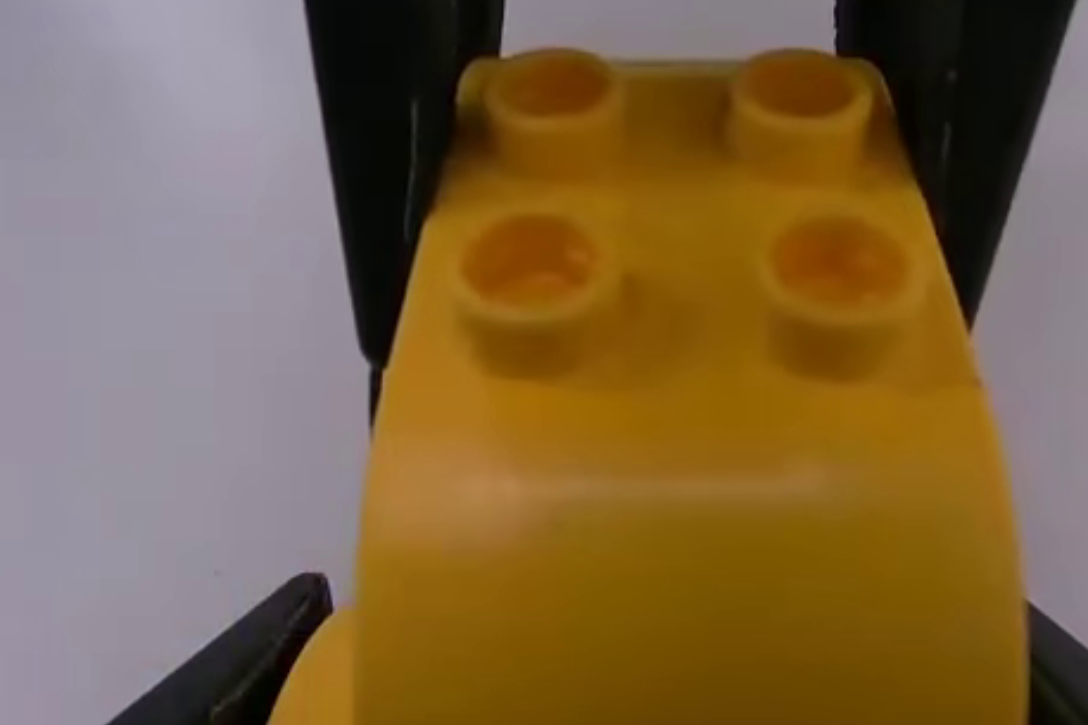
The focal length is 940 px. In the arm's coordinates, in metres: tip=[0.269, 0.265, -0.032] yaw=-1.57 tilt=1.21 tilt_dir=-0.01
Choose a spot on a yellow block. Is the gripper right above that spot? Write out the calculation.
Yellow block: pixel (692, 583)
Going straight down, the gripper lands at: (641, 626)
Gap right in the image ~ 0.002 m
Gap up in the image ~ -0.019 m (measured in the arm's xy plane; from this camera angle, the point appears above the landing spot)
Image right, in the arm's axes = (cos(yaw), sin(yaw)) = (cos(-1.57), sin(-1.57)) = (0.001, -1.000)
Image up, in the arm's axes = (-sin(yaw), cos(yaw)) = (1.000, 0.001)
Move = gap right * image right + gap up * image up = 0.002 * (0.001, -1.000) + (-0.019) * (1.000, 0.001) = (-0.019, -0.002) m
Target = tip + move = (0.269, 0.265) + (-0.019, -0.002) = (0.250, 0.263) m
Length of the move = sqrt((-0.019)**2 + (-0.002)**2) = 0.019 m
Lined up (within 0.02 m)? 0.019 < 0.02, so yes
